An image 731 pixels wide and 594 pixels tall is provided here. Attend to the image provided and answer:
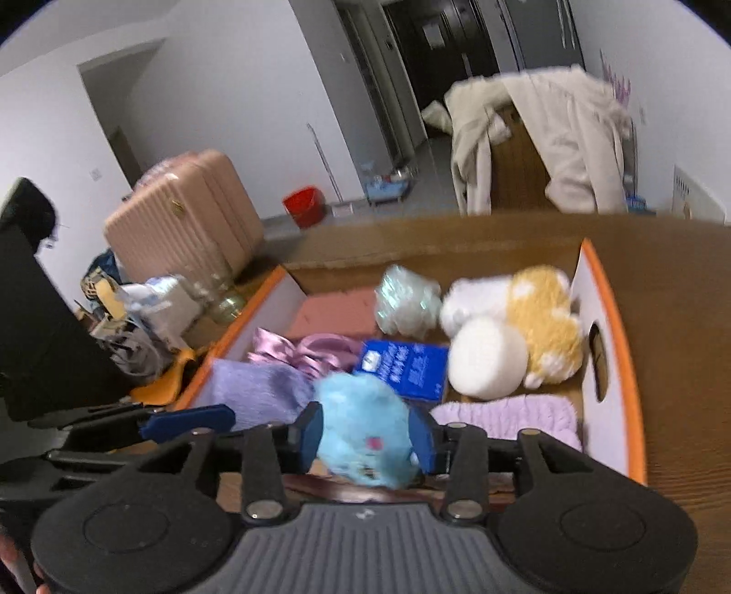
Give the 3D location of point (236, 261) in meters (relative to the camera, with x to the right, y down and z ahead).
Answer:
(-0.222, -0.117, 0.542)

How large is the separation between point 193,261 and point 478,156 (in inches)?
30.49

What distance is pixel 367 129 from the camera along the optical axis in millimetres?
2725

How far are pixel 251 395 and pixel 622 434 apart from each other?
25.8 centimetres

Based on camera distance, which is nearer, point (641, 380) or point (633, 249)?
point (641, 380)

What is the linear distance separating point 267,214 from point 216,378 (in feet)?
10.511

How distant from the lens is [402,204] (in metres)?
2.578

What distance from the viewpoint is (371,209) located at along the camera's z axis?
2689 mm

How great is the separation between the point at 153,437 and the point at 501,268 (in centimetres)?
30.4

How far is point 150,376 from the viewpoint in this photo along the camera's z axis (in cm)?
44.6

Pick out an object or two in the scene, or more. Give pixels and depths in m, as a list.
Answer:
- pink suitcase (183, 220): 0.477 m
- yellow-white plush (544, 311): 0.228 m
- box (615, 320): 0.179 m
- blue packet (405, 368): 0.263 m

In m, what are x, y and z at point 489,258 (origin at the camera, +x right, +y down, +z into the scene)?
(0.112, -0.065, 0.292)

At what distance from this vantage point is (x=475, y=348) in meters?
0.233

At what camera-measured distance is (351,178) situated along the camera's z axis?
2.611 m

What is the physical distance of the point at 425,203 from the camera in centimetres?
245.7

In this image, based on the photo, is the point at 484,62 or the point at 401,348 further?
the point at 484,62

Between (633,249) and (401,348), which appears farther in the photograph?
(633,249)

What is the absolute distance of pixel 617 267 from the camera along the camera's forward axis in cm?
30.4
